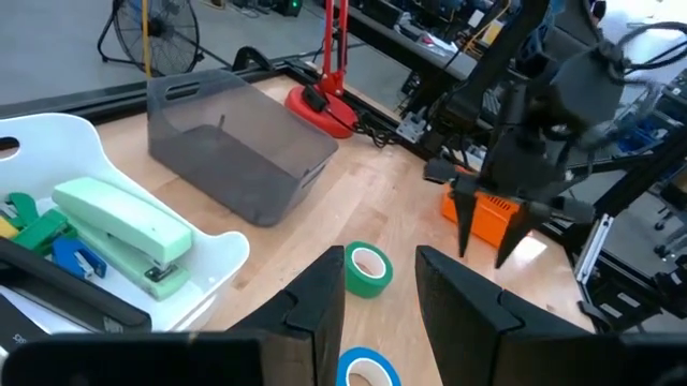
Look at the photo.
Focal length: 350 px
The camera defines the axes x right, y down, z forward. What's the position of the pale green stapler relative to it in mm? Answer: (-152, 32, 254)
